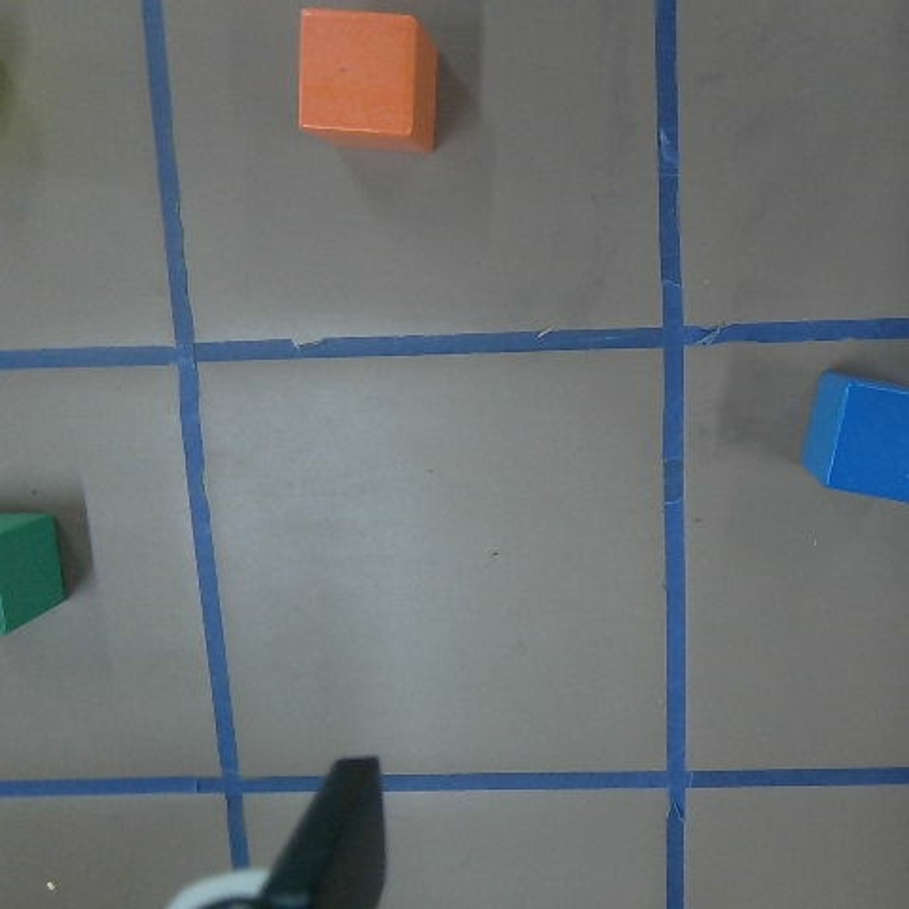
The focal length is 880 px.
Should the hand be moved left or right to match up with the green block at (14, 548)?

Left.

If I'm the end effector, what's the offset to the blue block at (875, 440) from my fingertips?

Right: 11.9cm, up: 3.8cm, forward: 23.8cm.

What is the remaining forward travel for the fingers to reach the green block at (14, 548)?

26.9cm.

